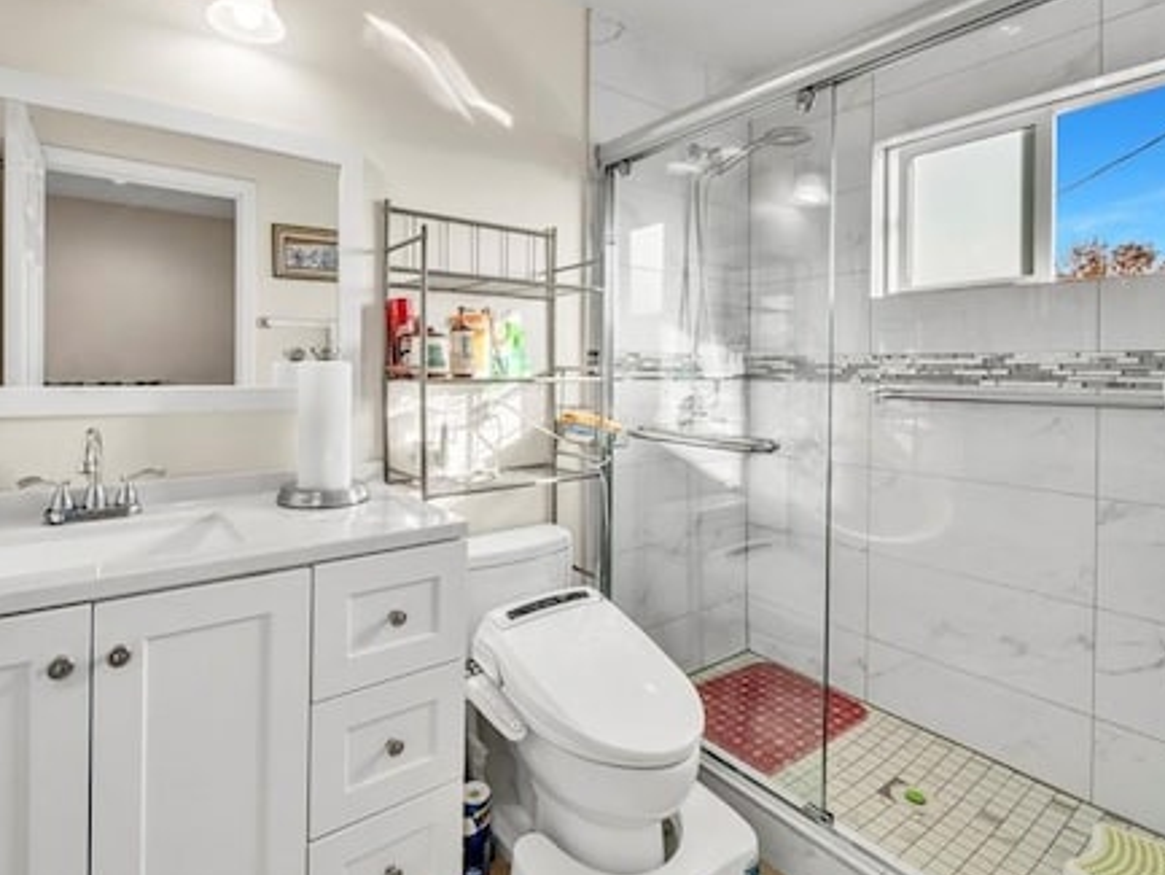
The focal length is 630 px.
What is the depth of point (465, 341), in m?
1.729
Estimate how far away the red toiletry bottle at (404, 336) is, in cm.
168.4
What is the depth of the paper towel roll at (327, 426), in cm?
140.7
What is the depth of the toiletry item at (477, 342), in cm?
174.9
